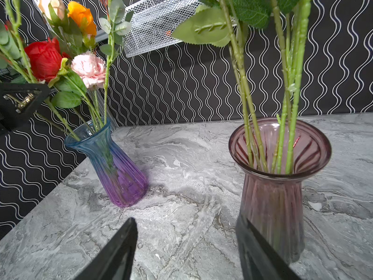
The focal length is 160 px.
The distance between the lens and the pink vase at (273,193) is 7.0 inches.
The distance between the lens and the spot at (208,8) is 5.4 inches.
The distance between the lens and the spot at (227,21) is 5.3 inches.
